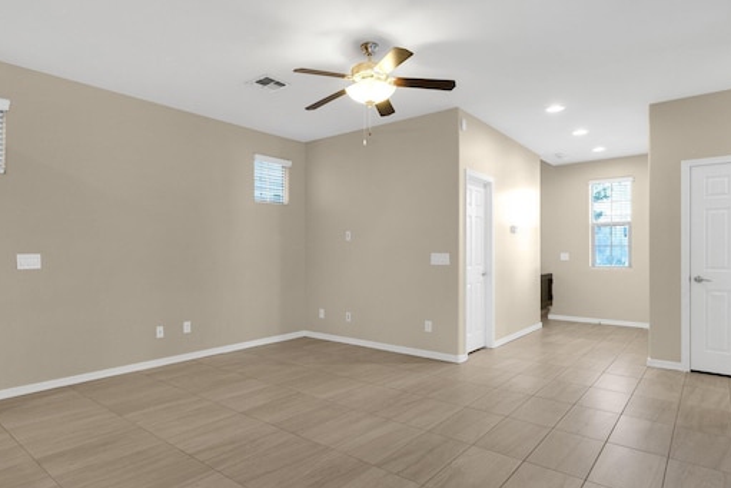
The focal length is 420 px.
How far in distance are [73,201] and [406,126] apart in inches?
151

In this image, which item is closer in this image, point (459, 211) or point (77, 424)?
point (77, 424)

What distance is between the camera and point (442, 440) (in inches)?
115

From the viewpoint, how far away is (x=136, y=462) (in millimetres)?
2501

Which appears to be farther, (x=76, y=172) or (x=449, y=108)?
(x=449, y=108)

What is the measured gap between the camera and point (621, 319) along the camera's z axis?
767cm

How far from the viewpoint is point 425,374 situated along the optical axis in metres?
4.52

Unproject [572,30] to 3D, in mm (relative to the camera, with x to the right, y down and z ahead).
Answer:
(1540, -1591, 3346)

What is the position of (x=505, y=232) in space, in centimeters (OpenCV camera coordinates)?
(197, -15, 618)

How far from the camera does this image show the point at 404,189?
5.50 m

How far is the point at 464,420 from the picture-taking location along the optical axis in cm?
329

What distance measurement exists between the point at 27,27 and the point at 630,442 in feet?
17.2

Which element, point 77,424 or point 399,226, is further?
point 399,226

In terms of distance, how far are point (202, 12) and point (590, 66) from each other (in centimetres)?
331

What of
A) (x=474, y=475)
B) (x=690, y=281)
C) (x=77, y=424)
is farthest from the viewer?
(x=690, y=281)

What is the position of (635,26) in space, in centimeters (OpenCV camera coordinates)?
(197, -159, 331)

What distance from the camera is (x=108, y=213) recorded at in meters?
4.25

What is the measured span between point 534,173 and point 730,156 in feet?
9.28

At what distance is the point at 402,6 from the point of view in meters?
2.94

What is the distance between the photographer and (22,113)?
3676 millimetres

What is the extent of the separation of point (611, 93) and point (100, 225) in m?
5.51

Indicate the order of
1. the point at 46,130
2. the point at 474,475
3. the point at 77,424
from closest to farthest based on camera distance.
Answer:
1. the point at 474,475
2. the point at 77,424
3. the point at 46,130

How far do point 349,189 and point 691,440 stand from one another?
443cm
